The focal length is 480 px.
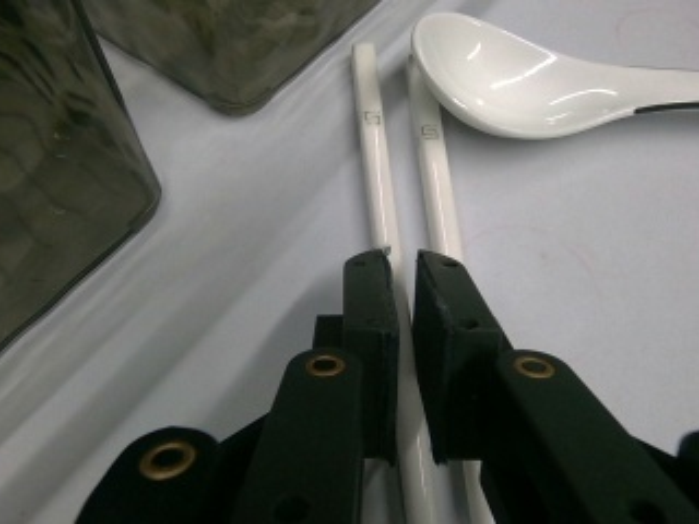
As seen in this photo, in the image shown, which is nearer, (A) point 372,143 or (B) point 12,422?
(B) point 12,422

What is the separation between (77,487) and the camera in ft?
0.313

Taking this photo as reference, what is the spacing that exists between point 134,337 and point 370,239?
0.195 feet

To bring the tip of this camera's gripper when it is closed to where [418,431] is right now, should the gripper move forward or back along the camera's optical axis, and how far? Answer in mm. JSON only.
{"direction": "back", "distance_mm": 27}

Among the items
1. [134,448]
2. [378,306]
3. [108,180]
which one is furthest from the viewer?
[108,180]

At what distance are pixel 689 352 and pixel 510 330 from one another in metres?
0.046

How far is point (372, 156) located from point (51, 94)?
0.077 meters

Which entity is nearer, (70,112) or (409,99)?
(70,112)

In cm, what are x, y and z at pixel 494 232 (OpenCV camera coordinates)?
(3.9, -0.8, 12.8)

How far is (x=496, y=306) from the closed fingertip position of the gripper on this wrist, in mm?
26

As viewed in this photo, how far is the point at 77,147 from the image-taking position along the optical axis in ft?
0.297

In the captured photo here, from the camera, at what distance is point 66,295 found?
112 mm

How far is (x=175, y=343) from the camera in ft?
0.359

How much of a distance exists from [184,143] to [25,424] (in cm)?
7.9

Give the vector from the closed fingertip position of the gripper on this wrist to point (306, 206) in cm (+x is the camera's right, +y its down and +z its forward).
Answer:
(-2.3, -2.3, 1.5)

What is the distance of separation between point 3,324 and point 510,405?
101mm

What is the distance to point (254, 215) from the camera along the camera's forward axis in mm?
126

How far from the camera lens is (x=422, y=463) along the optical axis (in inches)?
3.30

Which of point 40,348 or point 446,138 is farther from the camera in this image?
point 446,138

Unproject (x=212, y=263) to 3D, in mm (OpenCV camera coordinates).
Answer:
(-34, 0, 119)

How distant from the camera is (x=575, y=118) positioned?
0.135 m

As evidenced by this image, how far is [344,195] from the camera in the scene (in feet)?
0.428

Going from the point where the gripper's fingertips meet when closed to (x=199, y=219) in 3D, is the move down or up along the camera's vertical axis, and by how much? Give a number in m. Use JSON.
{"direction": "up", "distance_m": 0.019}

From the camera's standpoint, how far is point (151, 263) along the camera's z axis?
11.8cm

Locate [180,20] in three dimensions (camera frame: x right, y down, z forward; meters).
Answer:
(-0.041, -0.059, 0.115)

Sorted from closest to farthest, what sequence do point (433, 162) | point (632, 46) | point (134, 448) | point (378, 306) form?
point (134, 448) → point (378, 306) → point (433, 162) → point (632, 46)

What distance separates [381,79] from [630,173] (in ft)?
0.266
